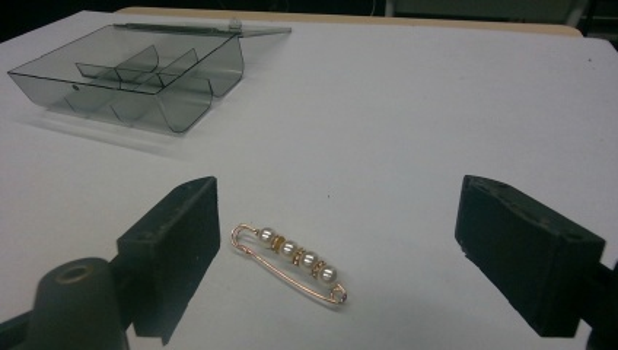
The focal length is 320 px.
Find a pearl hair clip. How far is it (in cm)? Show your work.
Pixel: (303, 258)
Edges: (282, 277), (299, 247)
Span in pixels = sqrt((299 - 282)^2 + (277 - 247)^2) = 34 px
Real span ≈ 1.8 cm
Depth = focal length * real span / span in pixels = 320 * 1.8 / 34 = 16.9 cm
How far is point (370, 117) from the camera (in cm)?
26.7
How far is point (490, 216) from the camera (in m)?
0.081
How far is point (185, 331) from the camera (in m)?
0.153
